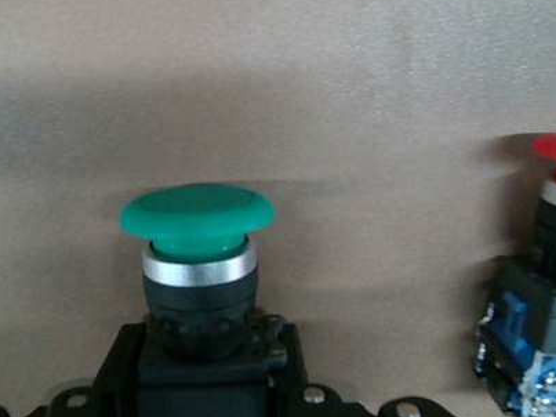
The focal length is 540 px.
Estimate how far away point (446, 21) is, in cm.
14.8
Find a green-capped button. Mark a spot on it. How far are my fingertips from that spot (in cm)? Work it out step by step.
Where the fingertips would meet: at (208, 352), depth ≈ 16.4 cm
Green-capped button: at (195, 224), depth ≈ 12.6 cm
Ahead = object depth − fingertip depth = 12.6 − 16.4 = -3.8 cm
Right of the fingertips ≈ 0.0 cm
Down from the fingertips ≈ -4.4 cm
Straight-line distance = √(ahead² + right² + down²) = √((-3.8)² + 0.0² + (-4.4)²) = 5.8 cm
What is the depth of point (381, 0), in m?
0.147
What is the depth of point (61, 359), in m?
0.161
